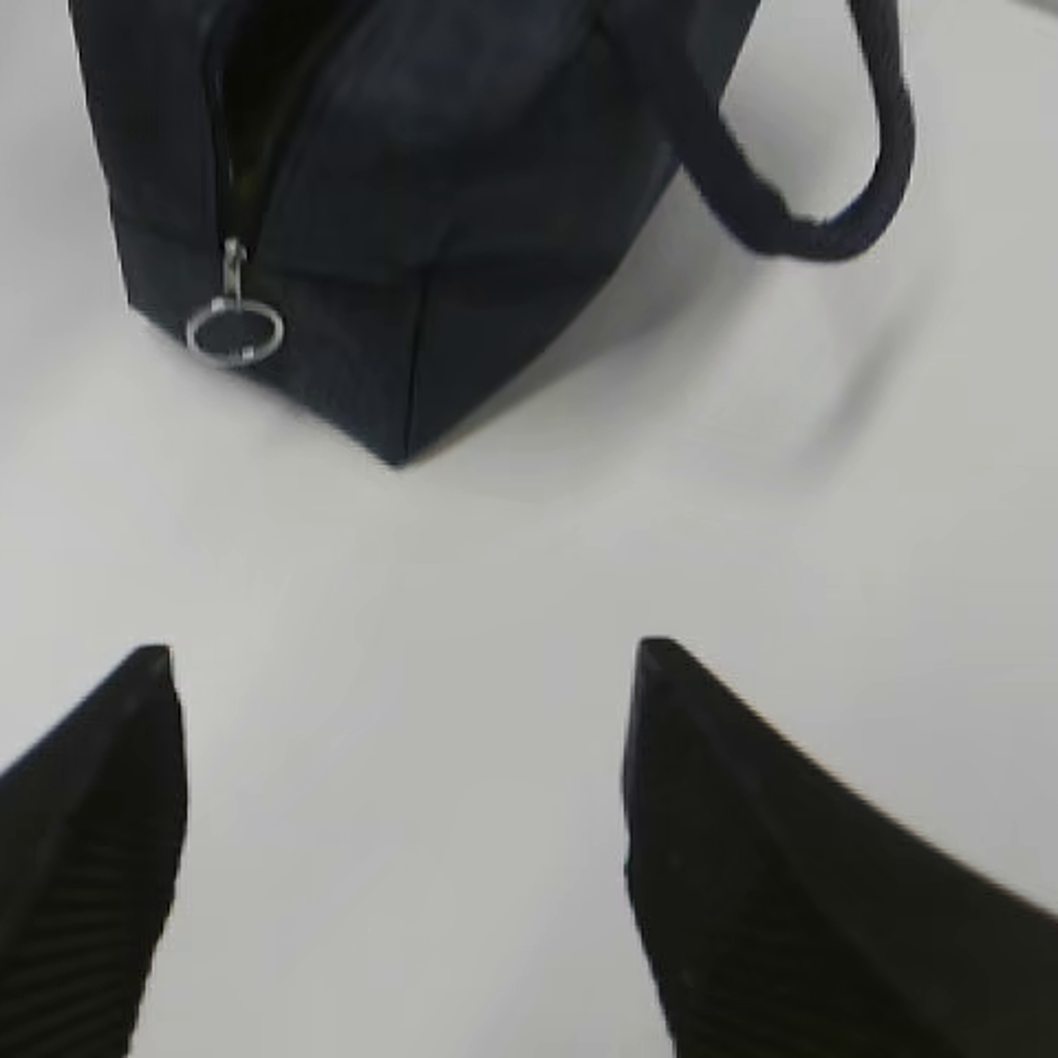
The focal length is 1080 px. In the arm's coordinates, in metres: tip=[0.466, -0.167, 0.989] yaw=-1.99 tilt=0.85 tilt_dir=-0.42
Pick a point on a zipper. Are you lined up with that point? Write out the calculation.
Zipper: pixel (250, 153)
Spot straight below the gripper: (392, 883)
Offset right in the image ≈ -0.035 m
Offset up in the image ≈ 0.173 m
Image right, in the arm's axes = (cos(yaw), sin(yaw)) = (cos(-1.99), sin(-1.99)) = (-0.407, -0.913)
Image up, in the arm's axes = (-sin(yaw), cos(yaw)) = (0.913, -0.407)
Move = offset right × image right + offset up × image up = -0.035 × (-0.407, -0.913) + 0.173 × (0.913, -0.407) = (0.172, -0.038) m
Target = tip + move = (0.466, -0.167) + (0.172, -0.038) = (0.638, -0.205) m
Length of the move = √(0.172² + (-0.038)²) = 0.176 m
Lined up (within 0.02 m)? 0.176 ≥ 0.02, so no
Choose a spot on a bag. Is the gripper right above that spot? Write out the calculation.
Bag: pixel (375, 197)
Spot straight below the gripper: (392, 883)
Offset right in the image ≈ -0.002 m
Offset up in the image ≈ 0.155 m
Image right, in the arm's axes = (cos(yaw), sin(yaw)) = (cos(-1.99), sin(-1.99)) = (-0.407, -0.913)
Image up, in the arm's axes = (-sin(yaw), cos(yaw)) = (0.913, -0.407)
Move = offset right × image right + offset up × image up = -0.002 × (-0.407, -0.913) + 0.155 × (0.913, -0.407) = (0.142, -0.061) m
Target = tip + move = (0.466, -0.167) + (0.142, -0.061) = (0.608, -0.228) m
Length of the move = √(0.142² + (-0.061)²) = 0.155 m
Lined up (within 0.02 m)? 0.155 ≥ 0.02, so no
